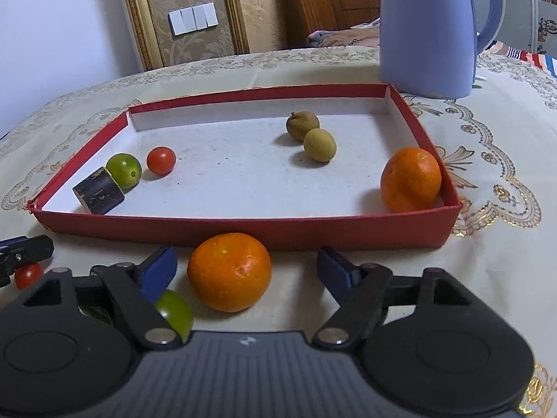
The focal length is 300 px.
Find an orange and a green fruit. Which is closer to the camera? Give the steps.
Orange: pixel (230, 267), depth ≈ 13.9 cm
Green fruit: pixel (124, 167), depth ≈ 24.6 cm
Depths: 13.9 < 24.6
Closer: orange
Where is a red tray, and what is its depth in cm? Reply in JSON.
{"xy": [240, 176], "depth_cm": 24.8}
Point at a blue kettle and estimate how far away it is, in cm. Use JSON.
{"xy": [431, 44], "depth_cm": 29.2}
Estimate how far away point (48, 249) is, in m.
0.184
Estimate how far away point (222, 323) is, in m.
0.142
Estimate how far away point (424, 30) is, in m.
0.289
